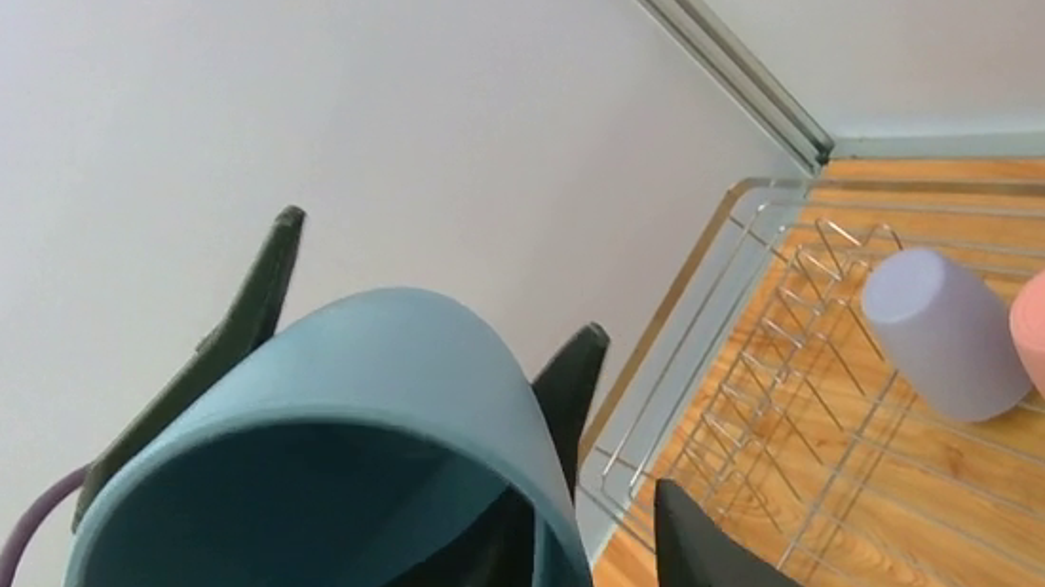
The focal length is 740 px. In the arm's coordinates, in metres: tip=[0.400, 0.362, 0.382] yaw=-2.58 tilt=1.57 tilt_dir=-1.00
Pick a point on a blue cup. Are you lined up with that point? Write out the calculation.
Blue cup: pixel (285, 472)
Going straight down, the gripper lands at: (594, 507)
Error right in the image ≈ -0.043 m
Error up in the image ≈ 0.008 m
Image right, in the arm's axes = (cos(yaw), sin(yaw)) = (cos(-2.58), sin(-2.58)) = (-0.846, -0.533)
Image up, in the arm's axes = (-sin(yaw), cos(yaw)) = (0.533, -0.846)
Move = error right · image right + error up · image up = -0.043 · (-0.846, -0.533) + 0.008 · (0.533, -0.846) = (0.041, 0.016) m
Goal = tip + move = (0.400, 0.362) + (0.041, 0.016) = (0.441, 0.378) m
Distance to move = √(0.041² + 0.016²) = 0.044 m
Lined up (within 0.02 m)? 0.044 ≥ 0.02, so no
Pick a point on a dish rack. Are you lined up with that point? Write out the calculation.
Dish rack: pixel (909, 515)
Going straight down, the gripper lands at: (594, 507)
Error right in the image ≈ -0.081 m (measured parallel to the ground, though from here the point appears right of the landing spot)
Error up in the image ≈ 0.188 m
Image right, in the arm's axes = (cos(yaw), sin(yaw)) = (cos(-2.58), sin(-2.58)) = (-0.846, -0.533)
Image up, in the arm's axes = (-sin(yaw), cos(yaw)) = (0.533, -0.846)
Move = error right · image right + error up · image up = -0.081 · (-0.846, -0.533) + 0.188 · (0.533, -0.846) = (0.169, -0.116) m
Goal = tip + move = (0.400, 0.362) + (0.169, -0.116) = (0.569, 0.246) m
Distance to move = √(0.169² + (-0.116)²) = 0.205 m
Lined up (within 0.02 m)? 0.205 ≥ 0.02, so no
